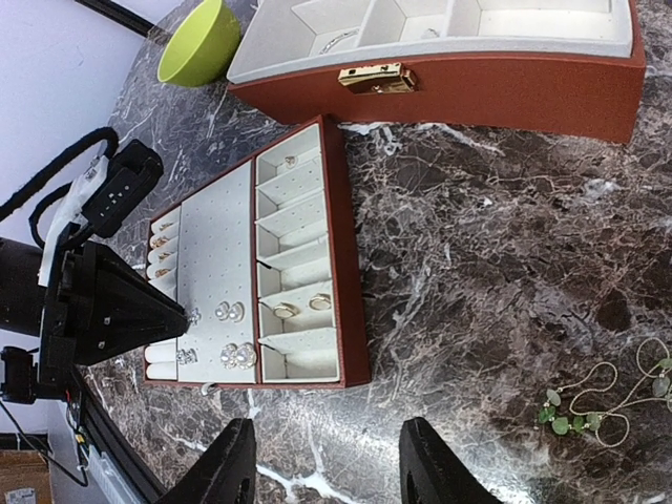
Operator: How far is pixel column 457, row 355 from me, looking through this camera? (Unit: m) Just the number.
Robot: 0.154
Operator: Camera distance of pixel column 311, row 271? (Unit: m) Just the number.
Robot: 0.211
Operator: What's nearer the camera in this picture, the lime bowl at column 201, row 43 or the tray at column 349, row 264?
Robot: tray
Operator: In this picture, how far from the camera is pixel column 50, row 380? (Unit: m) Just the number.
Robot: 0.158
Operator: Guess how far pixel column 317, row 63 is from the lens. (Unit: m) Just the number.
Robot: 0.165
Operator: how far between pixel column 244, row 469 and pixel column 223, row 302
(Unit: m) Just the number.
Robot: 0.147
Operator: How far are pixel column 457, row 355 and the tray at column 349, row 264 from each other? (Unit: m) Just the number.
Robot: 0.072
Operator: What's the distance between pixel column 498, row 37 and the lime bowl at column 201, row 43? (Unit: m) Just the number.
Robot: 0.285
